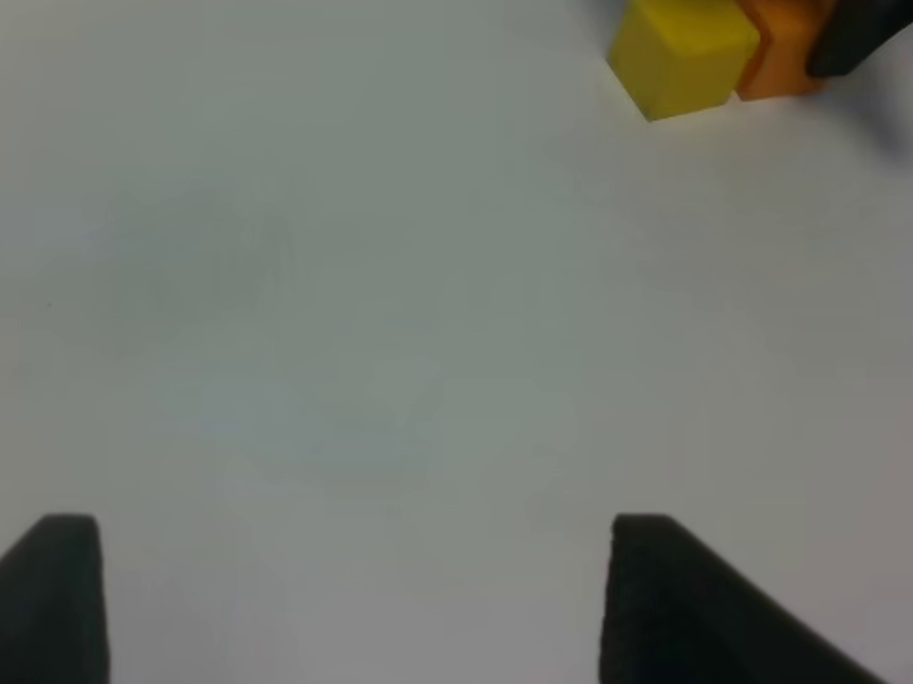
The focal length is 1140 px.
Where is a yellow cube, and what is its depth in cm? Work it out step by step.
Location: (685, 44)
Opposite edges: (610, 63), (755, 29)
Size in pixels = √((755 − 610)² + (63 − 29)²) = 149 px
Physical size ≈ 5.9 cm
Distance = focal length × physical size ÷ size in pixels = 1140 × 5.9 ÷ 149 = 45.1 cm
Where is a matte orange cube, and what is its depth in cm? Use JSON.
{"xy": [785, 0], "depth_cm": 46.5}
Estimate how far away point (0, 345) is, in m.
0.393
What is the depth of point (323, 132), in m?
0.462
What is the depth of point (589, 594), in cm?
34.4
